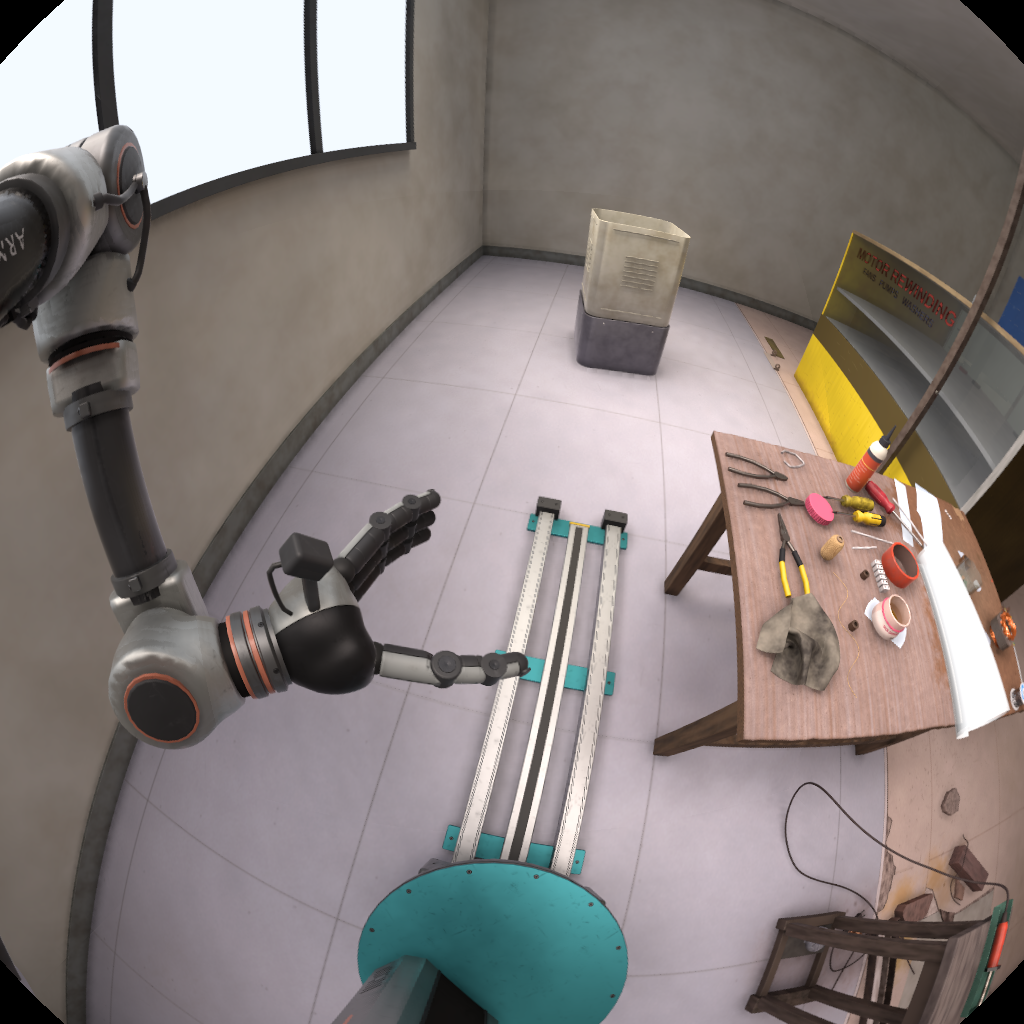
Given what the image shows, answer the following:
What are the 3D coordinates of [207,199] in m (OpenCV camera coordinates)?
(-0.775, -0.795, 0.616)

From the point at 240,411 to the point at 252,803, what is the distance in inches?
42.68

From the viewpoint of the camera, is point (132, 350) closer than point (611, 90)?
Yes

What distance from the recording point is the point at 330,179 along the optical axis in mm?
1026

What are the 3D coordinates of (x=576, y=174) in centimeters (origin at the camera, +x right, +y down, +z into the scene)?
(47.6, -249.3, 228.4)

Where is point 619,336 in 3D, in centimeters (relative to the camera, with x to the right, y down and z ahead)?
(47.2, -77.1, 164.6)

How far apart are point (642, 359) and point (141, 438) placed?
1.883 meters

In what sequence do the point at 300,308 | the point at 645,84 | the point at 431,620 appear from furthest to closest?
the point at 645,84, the point at 300,308, the point at 431,620

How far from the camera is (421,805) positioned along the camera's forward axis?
716 millimetres

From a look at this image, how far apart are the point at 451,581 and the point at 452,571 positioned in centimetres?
3.1

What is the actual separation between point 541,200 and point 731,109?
5.460 ft

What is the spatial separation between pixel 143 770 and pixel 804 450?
269.7 centimetres

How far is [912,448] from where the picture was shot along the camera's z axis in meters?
0.993

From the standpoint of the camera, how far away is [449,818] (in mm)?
702

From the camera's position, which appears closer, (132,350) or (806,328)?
(132,350)

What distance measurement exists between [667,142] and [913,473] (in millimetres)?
2671

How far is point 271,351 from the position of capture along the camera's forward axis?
1.098 meters

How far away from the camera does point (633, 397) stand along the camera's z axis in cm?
166.3

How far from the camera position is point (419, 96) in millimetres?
1239

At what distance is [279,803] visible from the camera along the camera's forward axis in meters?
0.669

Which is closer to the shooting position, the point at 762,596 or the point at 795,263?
the point at 762,596

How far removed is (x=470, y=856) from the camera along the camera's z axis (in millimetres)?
621

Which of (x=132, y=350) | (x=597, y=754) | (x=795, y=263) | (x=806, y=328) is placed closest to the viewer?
(x=132, y=350)
